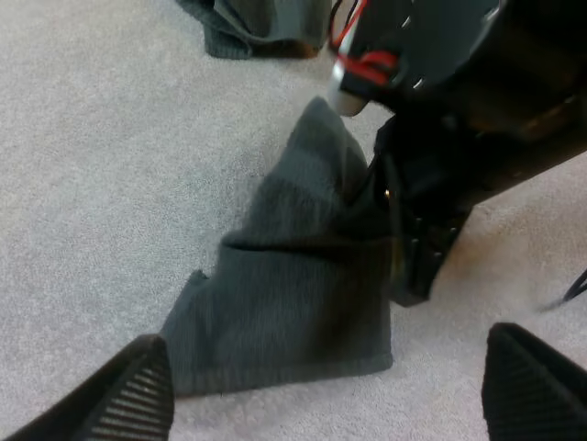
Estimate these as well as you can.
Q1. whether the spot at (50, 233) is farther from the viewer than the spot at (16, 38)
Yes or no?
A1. No

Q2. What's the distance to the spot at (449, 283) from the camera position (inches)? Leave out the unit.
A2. 18.6

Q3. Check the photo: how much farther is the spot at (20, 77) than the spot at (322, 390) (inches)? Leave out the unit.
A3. 4.1

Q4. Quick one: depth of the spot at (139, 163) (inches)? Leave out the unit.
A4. 19.2

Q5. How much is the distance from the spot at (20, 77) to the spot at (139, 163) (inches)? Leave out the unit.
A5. 5.7

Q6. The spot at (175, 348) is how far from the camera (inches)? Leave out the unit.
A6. 15.6

